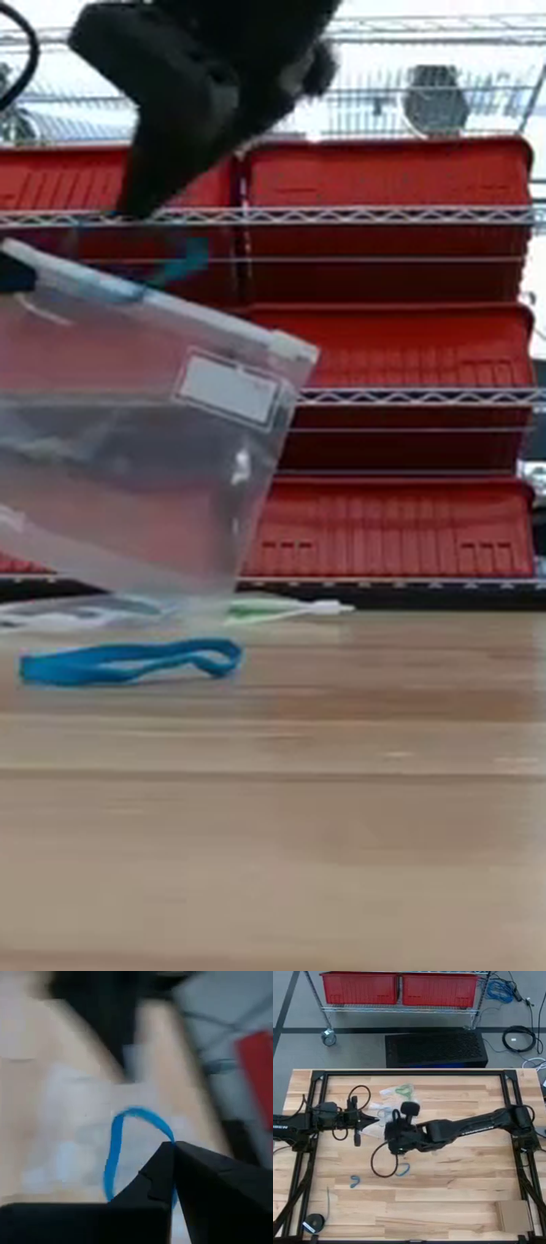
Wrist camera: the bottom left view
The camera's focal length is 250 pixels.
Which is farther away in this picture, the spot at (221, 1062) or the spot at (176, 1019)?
spot at (221, 1062)
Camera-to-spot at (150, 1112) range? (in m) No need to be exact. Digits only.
0.38
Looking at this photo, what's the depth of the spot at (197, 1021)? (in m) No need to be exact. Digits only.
1.97
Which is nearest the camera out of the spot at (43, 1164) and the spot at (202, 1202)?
spot at (202, 1202)
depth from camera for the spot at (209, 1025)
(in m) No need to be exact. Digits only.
2.06
